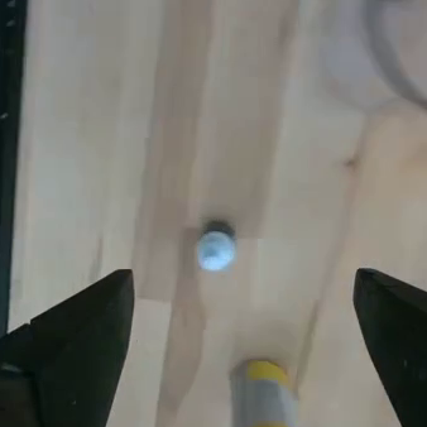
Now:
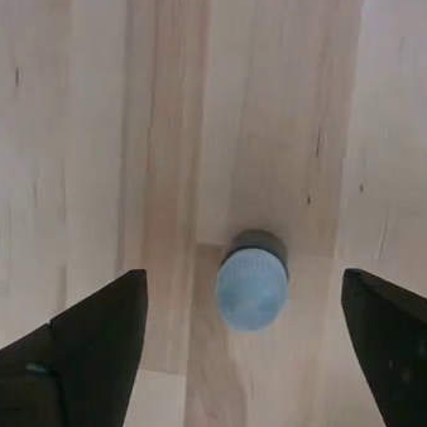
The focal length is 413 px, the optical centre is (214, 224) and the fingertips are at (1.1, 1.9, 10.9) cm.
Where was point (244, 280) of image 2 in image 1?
[210, 249]
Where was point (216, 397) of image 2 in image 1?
[189, 315]
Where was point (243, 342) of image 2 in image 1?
[206, 286]
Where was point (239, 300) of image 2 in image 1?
[207, 260]
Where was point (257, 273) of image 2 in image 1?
[218, 245]
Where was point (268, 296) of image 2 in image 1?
[224, 256]
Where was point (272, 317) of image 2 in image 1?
[225, 267]
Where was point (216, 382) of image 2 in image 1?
[190, 306]
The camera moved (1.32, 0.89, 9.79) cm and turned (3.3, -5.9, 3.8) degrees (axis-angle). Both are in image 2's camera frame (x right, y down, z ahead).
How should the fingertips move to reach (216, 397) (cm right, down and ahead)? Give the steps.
In image 1: (189, 315)
Lens distortion: small
Without the rotation = (189, 315) rotated by (-3.3, 5.9, -3.8) degrees = (238, 340)
Disparity in y = 340 - 397 = -57 px
Pixels from centre = 340 - 224 = 116 px
Depth = (focal length * move down - pixels from centre * move ahead) / disparity = (413 * 0.89 - 116 * 9.79) / (-57) = (367.57 - 1135.64) / (-57) = -768.07 / (-57) = 13.5 cm
Right of the camera = (x - centre x) * depth / focal length = (216 - 214) * 13.5 / 413 = 0.1 cm
Down from the camera = (y - centre y) * depth / focal length = (397 - 224) * 13.5 / 413 = 5.7 cm
Offset = (right, down, depth) - fingertips = (0.1, 5.7, 13.5) - (1.1, 1.9, 10.9) = (-1.0, 3.8, 2.6) cm
If I closed now, would that point be between the fingertips? no
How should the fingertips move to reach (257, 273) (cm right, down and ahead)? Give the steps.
In image 1: (218, 245)
Lens distortion: small
Without the rotation = (218, 245) rotated by (-3.3, 5.9, -3.8) degrees = (263, 267)
Disparity in x = 263 - 257 = 6 px, too small to triangulate
Estimated depth: about 9.7 cm
Right of the camera = (x - centre x) * depth / focal length = (257 - 214) * 9.7 / 413 = 1.0 cm
Down from the camera = (y - centre y) * depth / focal length = (273 - 224) * 9.7 / 413 = 1.2 cm
Offset = (right, down, depth) - fingertips = (1.0, 1.2, 9.7) - (1.1, 1.9, 10.9) = (-0.1, -0.7, -1.2) cm
If I closed now, would that point be between the fingertips? maybe
